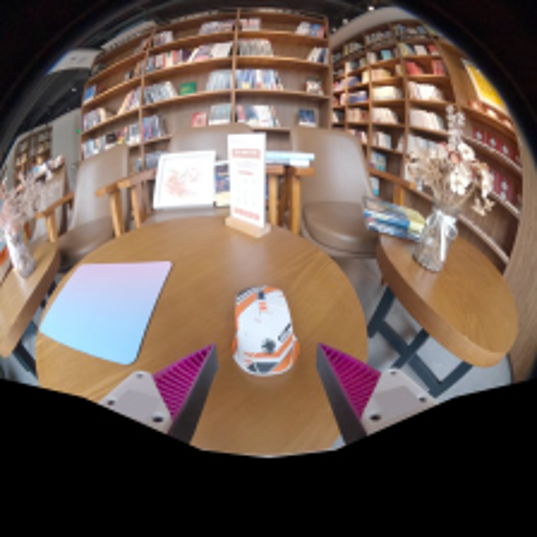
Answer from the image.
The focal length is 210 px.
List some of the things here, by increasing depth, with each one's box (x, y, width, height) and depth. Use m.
glass vase: [412, 201, 48, 70]; 0.307 m
white sign stand: [225, 134, 46, 103]; 0.368 m
book: [362, 197, 62, 38]; 0.475 m
book: [364, 218, 58, 24]; 0.486 m
brown leather chair: [132, 122, 120, 103]; 0.858 m
white framed picture: [153, 151, 63, 58]; 0.859 m
book: [216, 161, 14, 45]; 0.878 m
brown leather chair: [290, 127, 89, 130]; 1.000 m
book: [192, 113, 17, 14]; 1.545 m
book: [297, 108, 19, 19]; 1.545 m

